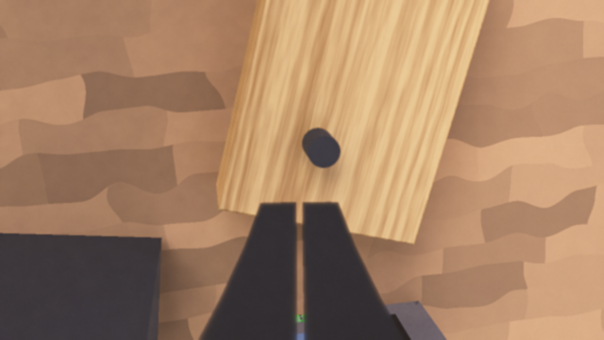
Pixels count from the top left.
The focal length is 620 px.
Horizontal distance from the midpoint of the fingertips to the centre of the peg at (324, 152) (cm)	1.2 cm
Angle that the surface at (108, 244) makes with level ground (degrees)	90 degrees
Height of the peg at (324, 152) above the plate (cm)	0.9 cm
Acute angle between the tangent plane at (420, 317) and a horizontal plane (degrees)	90 degrees
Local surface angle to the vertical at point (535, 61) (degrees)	90 degrees
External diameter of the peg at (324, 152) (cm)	0.7 cm
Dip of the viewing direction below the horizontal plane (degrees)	71 degrees
